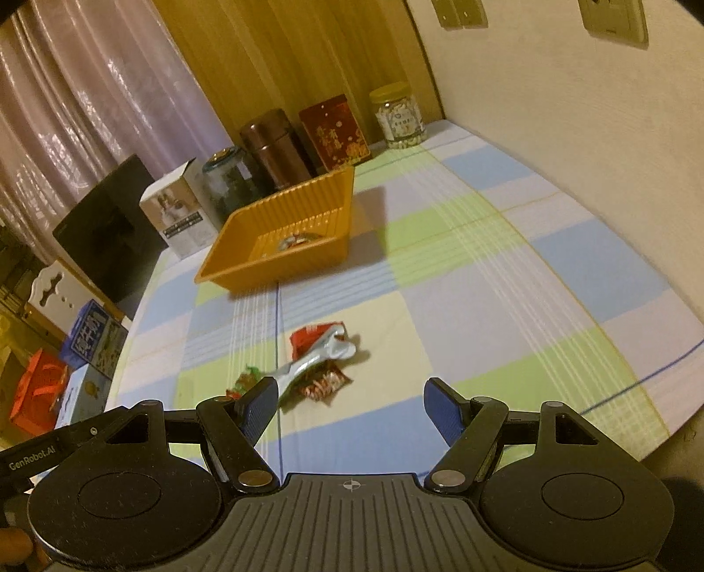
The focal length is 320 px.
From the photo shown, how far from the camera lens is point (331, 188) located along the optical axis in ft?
1.875

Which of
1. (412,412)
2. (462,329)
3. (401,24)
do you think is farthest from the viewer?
(401,24)

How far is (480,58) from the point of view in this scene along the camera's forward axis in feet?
1.395

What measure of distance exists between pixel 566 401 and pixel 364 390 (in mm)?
198

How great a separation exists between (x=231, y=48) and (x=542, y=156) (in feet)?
2.194

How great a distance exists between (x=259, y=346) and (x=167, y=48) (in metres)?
1.532

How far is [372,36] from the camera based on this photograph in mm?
569

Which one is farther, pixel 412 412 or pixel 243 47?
pixel 243 47

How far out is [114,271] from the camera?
90.9 cm

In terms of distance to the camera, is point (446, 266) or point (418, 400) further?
point (446, 266)

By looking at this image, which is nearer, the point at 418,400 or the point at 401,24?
the point at 418,400

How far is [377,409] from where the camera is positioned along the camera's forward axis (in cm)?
30.8

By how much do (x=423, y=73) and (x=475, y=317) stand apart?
0.655 m

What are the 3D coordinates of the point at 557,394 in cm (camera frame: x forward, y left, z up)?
(24.4, -18.2, -8.1)

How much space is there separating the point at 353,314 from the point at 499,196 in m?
0.290

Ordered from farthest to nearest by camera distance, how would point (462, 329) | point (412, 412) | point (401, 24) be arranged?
point (401, 24)
point (462, 329)
point (412, 412)

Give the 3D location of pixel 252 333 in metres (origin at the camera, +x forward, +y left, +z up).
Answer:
(0.460, 0.144, -0.043)

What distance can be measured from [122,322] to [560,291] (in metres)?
1.285

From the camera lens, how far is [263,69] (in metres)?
0.585

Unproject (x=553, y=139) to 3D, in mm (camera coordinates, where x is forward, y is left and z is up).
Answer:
(374, -294, 240)

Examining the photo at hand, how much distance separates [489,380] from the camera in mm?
283

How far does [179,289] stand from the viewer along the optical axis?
2.084ft

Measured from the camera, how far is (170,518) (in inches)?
1.61
